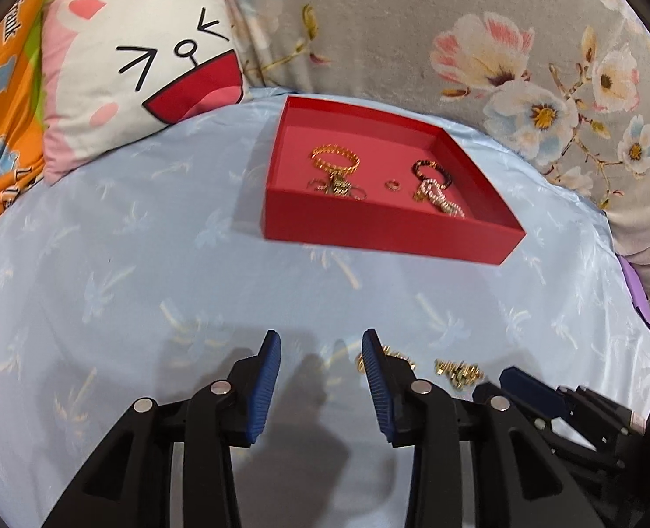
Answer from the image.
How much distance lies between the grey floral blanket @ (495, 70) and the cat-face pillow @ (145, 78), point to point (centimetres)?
roughly 55.7 centimetres
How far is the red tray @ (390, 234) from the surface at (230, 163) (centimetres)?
roughly 18.9 centimetres
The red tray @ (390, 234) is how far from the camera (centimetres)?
roughly 20.3 centimetres
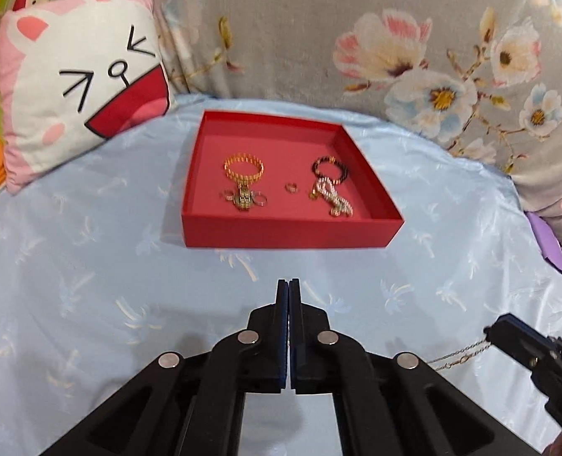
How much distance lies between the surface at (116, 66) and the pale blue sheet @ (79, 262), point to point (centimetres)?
roughly 31.6 centimetres
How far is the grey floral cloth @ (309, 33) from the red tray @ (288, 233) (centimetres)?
roughly 39.1 centimetres
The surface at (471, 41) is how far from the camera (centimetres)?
roughly 29.6 centimetres
